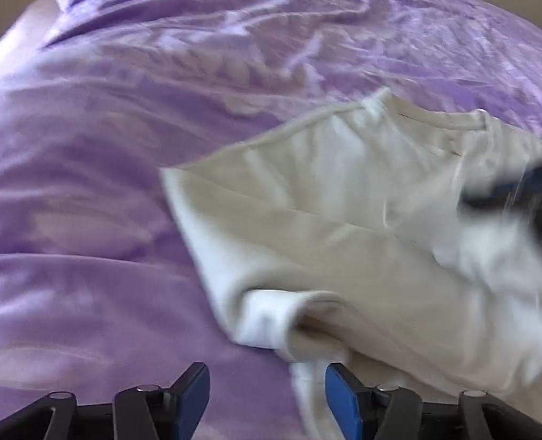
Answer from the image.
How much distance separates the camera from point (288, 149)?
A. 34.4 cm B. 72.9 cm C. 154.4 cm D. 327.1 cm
A.
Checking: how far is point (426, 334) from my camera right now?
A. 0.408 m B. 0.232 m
B.
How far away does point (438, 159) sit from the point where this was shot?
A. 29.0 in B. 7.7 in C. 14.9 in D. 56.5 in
C.
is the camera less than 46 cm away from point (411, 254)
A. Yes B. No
A.
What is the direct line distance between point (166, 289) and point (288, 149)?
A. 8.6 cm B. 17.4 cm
B.
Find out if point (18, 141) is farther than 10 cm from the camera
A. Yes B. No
A.
